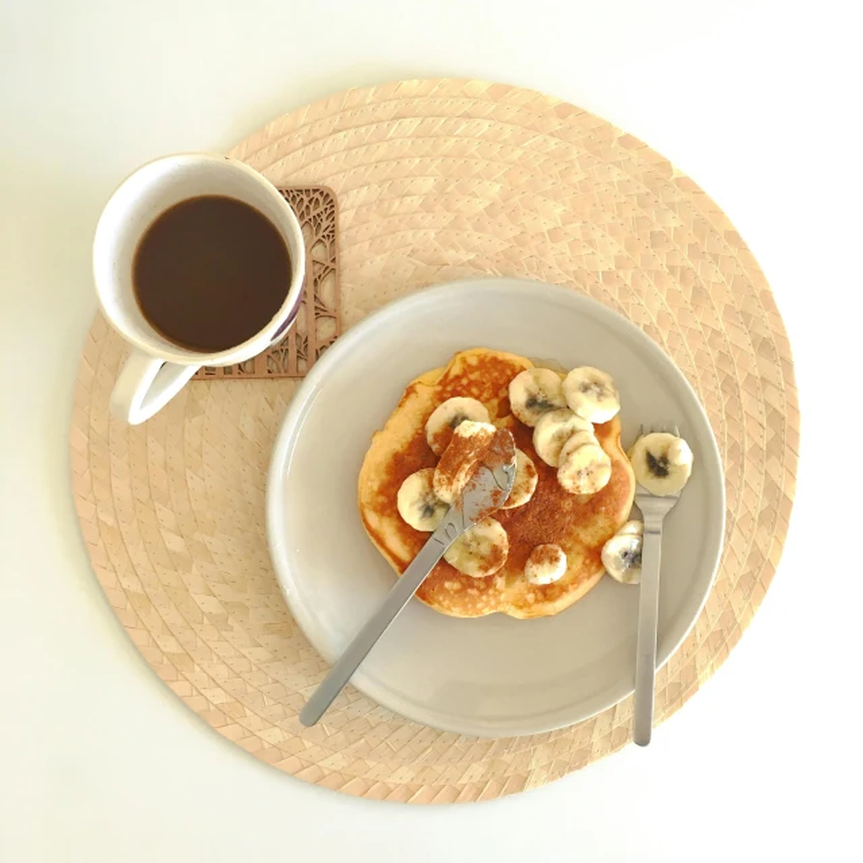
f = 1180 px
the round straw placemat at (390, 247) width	0.379 metres
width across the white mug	0.101 metres
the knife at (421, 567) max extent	0.173 metres
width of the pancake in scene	0.134 metres
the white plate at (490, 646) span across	0.231 metres
